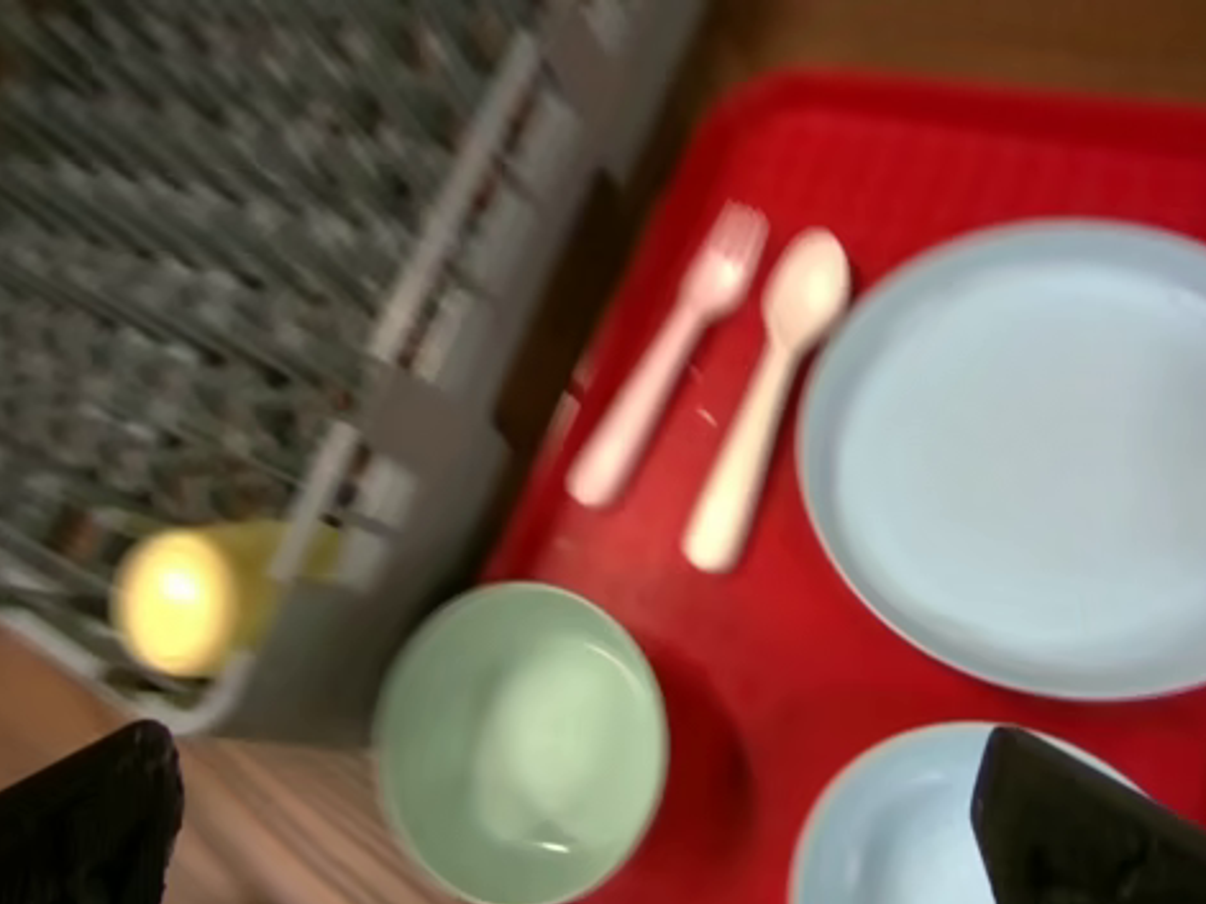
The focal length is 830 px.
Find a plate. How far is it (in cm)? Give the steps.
Pixel: (1086, 434)
Opposite edges: (1086, 221), (1086, 697)
Size in the image = 697 - 221 = 476 px
Real size ≈ 18.4 cm
Distance from the camera = focal length × real size / size in the image = 830 × 18.4 / 476 = 32.1 cm
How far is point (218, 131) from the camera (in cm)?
53.3
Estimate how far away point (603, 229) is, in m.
0.435
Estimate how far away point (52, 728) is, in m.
0.462
